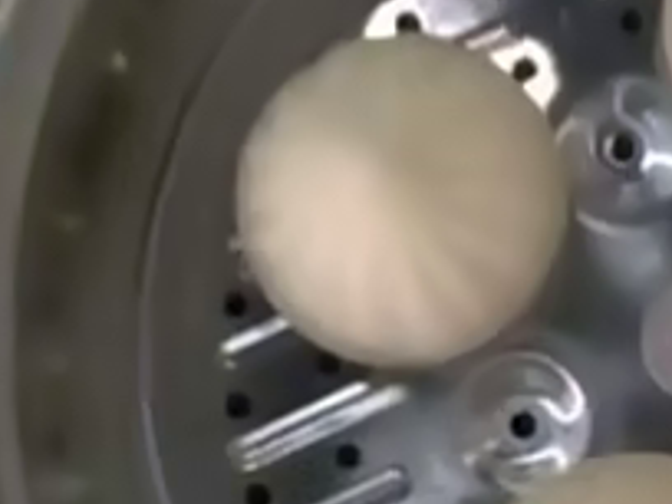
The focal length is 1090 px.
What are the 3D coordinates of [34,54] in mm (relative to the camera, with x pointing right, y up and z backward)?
(-55, 36, -234)

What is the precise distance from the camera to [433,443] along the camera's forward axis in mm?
270

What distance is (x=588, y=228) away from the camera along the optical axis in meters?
0.270

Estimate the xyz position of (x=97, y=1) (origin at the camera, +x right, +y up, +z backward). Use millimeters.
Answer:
(-45, 48, -241)

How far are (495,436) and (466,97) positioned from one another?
0.083 meters

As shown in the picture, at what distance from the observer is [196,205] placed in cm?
29.0

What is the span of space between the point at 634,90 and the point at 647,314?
57 mm

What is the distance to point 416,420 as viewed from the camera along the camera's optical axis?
0.272 m

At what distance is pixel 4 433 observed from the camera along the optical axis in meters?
0.220

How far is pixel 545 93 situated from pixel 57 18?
0.369 ft

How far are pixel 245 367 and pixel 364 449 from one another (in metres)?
0.036

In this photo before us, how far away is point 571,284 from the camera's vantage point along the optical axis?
268 millimetres

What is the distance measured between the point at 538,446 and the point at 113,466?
9.8cm

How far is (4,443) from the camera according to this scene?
0.219 metres

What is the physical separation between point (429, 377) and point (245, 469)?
0.168 feet

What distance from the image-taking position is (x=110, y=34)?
9.84 inches

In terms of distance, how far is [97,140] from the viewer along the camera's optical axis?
0.259 metres

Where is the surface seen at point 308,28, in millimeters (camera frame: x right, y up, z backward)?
(-5, 55, -291)
